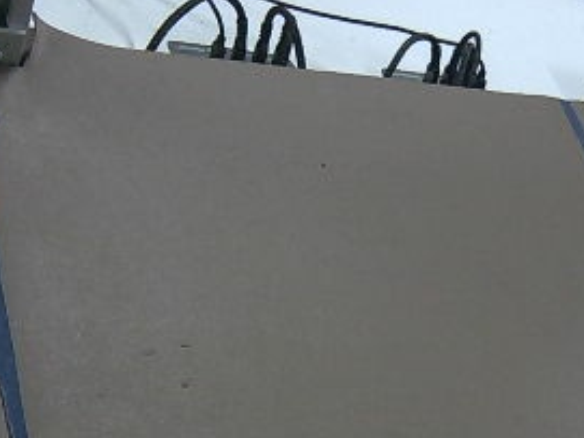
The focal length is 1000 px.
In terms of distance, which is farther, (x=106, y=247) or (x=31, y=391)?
(x=106, y=247)

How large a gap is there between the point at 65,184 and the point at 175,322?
88mm

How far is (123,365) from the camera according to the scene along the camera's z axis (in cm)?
43.7

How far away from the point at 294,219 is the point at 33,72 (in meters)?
0.149

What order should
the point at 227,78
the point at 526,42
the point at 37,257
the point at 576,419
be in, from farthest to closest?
the point at 526,42 → the point at 227,78 → the point at 576,419 → the point at 37,257

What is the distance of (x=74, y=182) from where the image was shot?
1.624 ft

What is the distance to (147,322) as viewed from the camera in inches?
17.98

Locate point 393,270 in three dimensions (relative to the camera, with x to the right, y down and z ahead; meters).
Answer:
(0.054, 0.027, 0.535)

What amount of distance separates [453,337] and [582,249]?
0.137 metres

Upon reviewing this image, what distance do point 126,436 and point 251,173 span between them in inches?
7.03

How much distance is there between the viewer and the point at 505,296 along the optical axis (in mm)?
555

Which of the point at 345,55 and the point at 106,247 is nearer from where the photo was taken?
the point at 106,247

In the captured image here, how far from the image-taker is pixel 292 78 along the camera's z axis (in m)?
0.608

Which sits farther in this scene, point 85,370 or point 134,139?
point 134,139

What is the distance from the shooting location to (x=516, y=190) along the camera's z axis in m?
0.621

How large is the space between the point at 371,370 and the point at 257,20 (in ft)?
1.278

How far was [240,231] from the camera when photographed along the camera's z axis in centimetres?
51.3

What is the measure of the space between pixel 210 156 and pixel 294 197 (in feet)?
0.159

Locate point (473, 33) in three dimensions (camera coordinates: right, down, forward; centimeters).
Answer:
(13.5, -13.8, 76.1)

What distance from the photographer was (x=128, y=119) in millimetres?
535

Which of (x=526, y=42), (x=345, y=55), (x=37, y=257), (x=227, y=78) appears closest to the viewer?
(x=37, y=257)

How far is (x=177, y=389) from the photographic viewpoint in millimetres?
439

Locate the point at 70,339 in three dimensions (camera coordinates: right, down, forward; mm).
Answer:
(-95, 52, 437)
